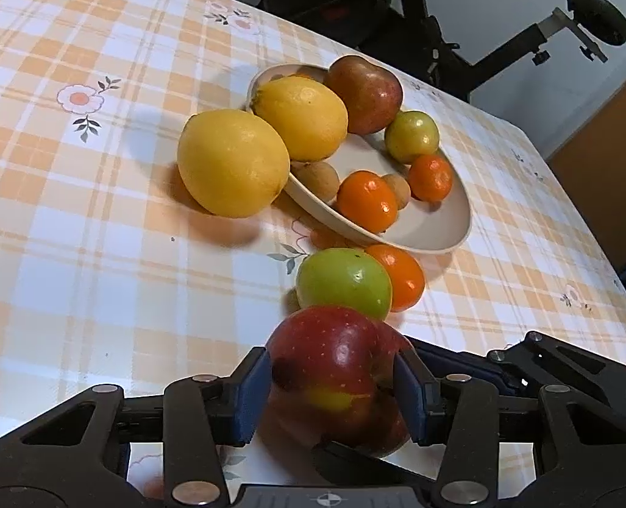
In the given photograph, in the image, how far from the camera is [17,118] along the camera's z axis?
0.693 ft

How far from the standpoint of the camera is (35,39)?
254mm

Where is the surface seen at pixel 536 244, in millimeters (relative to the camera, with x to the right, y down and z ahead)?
(240, -10, 450)

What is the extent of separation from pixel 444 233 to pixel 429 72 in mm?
1041

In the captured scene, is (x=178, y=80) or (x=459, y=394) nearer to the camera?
(x=459, y=394)

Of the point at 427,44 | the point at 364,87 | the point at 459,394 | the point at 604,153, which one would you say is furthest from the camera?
the point at 427,44

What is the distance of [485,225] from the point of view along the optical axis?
16.17 inches

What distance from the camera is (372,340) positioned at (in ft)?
0.491

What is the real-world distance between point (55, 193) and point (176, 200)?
6.7cm

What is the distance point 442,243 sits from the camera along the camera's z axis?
320 mm

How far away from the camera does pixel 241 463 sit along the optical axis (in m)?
0.173

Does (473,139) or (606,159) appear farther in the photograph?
(606,159)

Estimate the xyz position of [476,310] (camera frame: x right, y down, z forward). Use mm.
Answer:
(121, 42, 322)

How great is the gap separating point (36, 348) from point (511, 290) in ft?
1.148

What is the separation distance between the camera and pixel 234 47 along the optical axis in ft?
1.243

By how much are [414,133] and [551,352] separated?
226mm

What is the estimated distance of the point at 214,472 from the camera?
0.221ft

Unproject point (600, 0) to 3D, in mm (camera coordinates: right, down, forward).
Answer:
(703, -626, 827)

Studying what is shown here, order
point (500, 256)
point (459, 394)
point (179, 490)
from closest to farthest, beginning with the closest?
point (179, 490), point (459, 394), point (500, 256)

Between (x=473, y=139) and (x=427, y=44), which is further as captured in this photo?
(x=427, y=44)

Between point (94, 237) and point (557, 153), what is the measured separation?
97.2 centimetres

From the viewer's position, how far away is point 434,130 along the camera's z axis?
14.45 inches

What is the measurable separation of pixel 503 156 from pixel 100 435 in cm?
59.9
